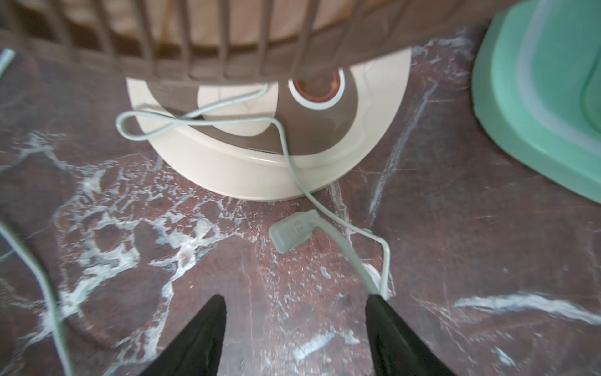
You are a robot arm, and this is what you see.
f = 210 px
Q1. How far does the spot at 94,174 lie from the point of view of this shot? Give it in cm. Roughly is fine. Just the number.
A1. 18

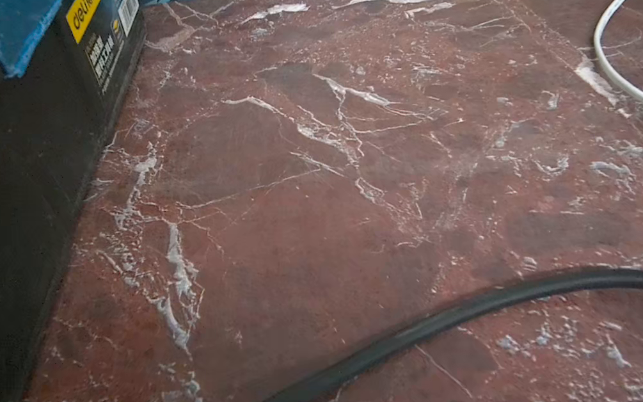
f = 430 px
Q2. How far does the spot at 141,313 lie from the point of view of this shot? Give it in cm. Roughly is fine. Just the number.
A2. 19

